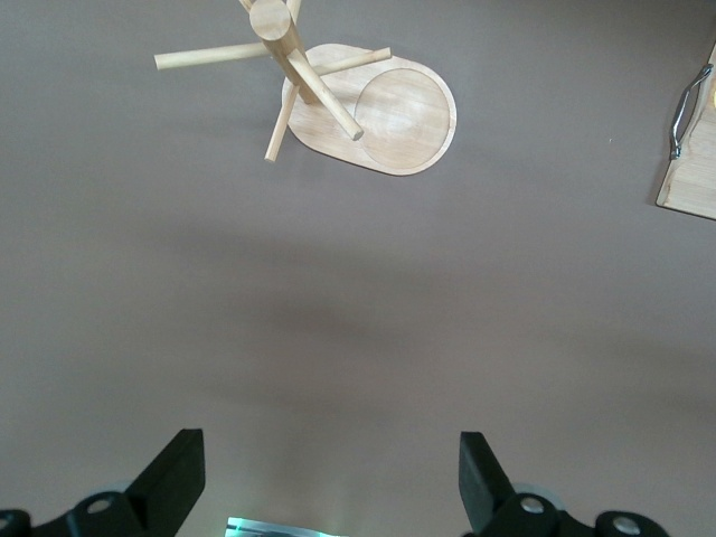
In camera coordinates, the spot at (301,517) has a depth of 691 millimeters.
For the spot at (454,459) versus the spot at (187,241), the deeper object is the spot at (454,459).
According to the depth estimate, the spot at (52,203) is 552 millimeters from the camera.
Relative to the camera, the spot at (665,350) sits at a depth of 639 millimeters.
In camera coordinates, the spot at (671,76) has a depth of 541 millimeters.
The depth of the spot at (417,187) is 565 millimeters.
